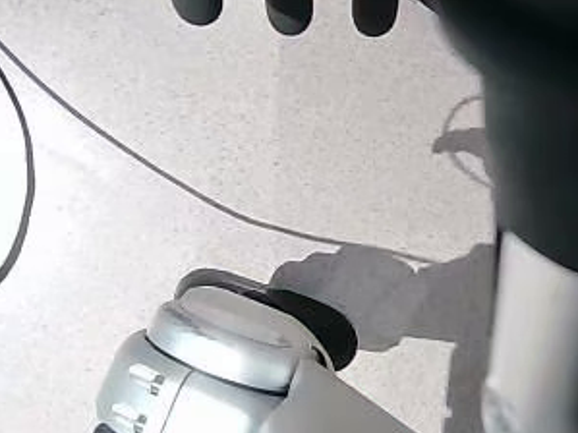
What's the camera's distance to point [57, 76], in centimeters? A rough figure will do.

Point [57, 76] sits about 62 centimeters away.

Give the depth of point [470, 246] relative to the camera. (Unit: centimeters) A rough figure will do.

65 centimeters from the camera.

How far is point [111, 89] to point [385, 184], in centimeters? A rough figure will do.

Roughly 31 centimeters.

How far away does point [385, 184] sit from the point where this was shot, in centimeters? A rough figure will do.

That's 64 centimeters.

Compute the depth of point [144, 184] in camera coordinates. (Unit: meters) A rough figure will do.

I'd say 0.62 meters.

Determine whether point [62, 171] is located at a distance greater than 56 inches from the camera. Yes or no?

no

